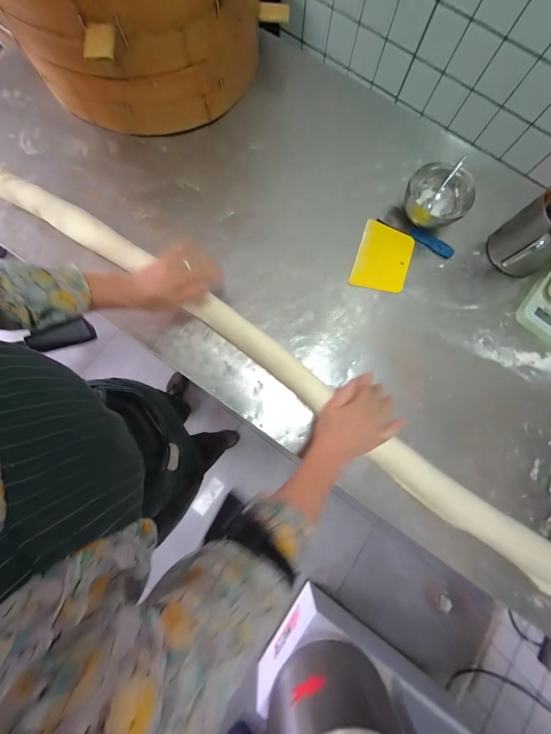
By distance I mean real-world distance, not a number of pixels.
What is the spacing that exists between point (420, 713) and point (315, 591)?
435 mm

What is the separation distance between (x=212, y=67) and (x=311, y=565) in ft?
5.550

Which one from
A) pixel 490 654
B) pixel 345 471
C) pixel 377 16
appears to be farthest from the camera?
pixel 490 654

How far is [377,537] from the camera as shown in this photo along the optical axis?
1258 mm

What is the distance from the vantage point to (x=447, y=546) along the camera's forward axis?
410 mm

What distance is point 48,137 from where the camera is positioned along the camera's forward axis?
0.532 m

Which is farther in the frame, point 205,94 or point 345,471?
point 205,94

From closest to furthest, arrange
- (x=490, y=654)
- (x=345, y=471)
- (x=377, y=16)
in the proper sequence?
(x=345, y=471), (x=377, y=16), (x=490, y=654)

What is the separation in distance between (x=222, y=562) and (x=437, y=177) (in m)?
0.738

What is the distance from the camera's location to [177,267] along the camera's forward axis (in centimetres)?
37.6

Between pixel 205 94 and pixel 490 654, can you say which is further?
pixel 490 654

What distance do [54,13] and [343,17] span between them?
86.2 cm

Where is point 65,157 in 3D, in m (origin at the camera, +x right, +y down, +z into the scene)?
(-0.460, -0.459, 0.522)

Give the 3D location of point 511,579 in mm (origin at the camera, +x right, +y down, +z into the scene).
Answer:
(393, 353, 397)

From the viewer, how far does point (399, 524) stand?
1.367 ft

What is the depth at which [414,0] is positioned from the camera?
2.099 ft

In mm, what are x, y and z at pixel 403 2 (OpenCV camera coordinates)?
(348, -993, 650)

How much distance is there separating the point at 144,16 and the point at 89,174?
0.916 ft

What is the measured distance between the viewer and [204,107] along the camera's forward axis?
1.684 feet

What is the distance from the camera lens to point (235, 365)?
0.454 metres

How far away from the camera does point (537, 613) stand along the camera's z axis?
0.395 metres

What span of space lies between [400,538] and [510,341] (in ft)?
3.933

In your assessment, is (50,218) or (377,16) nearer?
(50,218)
